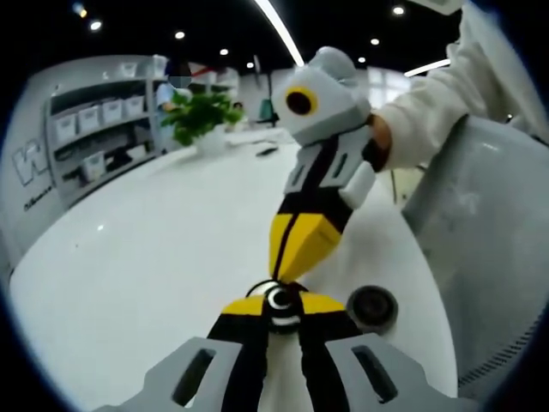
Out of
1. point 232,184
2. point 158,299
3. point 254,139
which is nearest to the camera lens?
point 158,299

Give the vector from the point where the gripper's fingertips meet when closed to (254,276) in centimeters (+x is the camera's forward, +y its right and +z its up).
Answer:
(4.9, -2.7, -0.4)

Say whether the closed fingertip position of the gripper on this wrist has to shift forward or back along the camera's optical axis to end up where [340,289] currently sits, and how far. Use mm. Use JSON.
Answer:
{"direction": "forward", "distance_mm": 28}

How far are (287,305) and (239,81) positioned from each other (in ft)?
18.427

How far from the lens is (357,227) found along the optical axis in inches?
8.65

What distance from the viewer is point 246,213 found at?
0.271 metres

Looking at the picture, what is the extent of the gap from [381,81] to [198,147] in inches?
208.60

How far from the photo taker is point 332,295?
5.50 inches

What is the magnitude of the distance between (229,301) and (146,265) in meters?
0.127

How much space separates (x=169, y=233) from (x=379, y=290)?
267 mm

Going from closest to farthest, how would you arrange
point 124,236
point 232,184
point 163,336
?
point 163,336 → point 124,236 → point 232,184

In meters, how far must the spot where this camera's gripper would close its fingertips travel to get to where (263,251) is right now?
0.084

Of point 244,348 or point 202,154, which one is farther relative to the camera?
point 202,154

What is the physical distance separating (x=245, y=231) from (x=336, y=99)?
7.18 inches

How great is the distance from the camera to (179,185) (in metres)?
0.416

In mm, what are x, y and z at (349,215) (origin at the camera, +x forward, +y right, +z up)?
(119, 49, -4)

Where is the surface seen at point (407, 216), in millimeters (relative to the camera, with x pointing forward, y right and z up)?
(237, 204, -9)

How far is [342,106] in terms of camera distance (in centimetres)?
12.0

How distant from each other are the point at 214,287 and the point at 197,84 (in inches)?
144.90

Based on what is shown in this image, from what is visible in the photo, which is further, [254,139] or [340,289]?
[254,139]

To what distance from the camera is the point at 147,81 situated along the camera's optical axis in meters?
1.395

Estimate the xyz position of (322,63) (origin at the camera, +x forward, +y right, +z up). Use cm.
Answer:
(11.4, 3.7, 12.4)

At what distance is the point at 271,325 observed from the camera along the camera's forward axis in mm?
110

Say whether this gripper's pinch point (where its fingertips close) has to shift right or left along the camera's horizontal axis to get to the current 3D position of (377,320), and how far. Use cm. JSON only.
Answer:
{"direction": "right", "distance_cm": 6.4}

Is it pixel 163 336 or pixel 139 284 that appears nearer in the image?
pixel 163 336

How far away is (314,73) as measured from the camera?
112mm

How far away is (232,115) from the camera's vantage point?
2.162 feet
